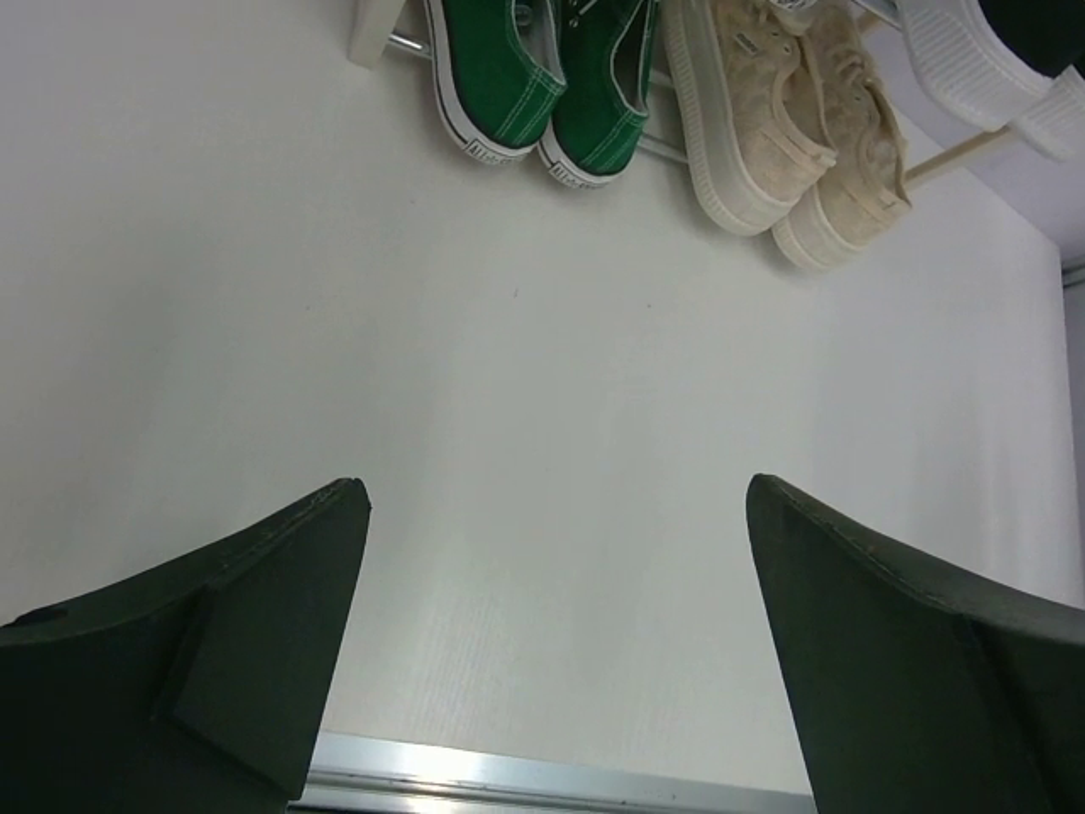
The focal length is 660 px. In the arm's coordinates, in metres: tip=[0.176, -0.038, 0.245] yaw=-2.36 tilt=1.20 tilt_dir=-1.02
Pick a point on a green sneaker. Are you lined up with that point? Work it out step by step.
Green sneaker: pixel (499, 80)
Spot straight below the gripper: (328, 547)
Offset right in the image: about 0.051 m
Offset up in the image: about 0.251 m
Image right, in the arm's axes = (cos(yaw), sin(yaw)) = (cos(-2.36), sin(-2.36)) = (-0.710, -0.704)
Image up, in the arm's axes = (-sin(yaw), cos(yaw)) = (0.704, -0.710)
Move = offset right * image right + offset up * image up = 0.051 * (-0.710, -0.704) + 0.251 * (0.704, -0.710) = (0.140, -0.214) m
Goal = tip + move = (0.176, -0.038) + (0.140, -0.214) = (0.316, -0.252) m
Length of the move = sqrt(0.140^2 + (-0.214)^2) = 0.256 m
Lined up (within 0.02 m)? 0.256 >= 0.02, so no
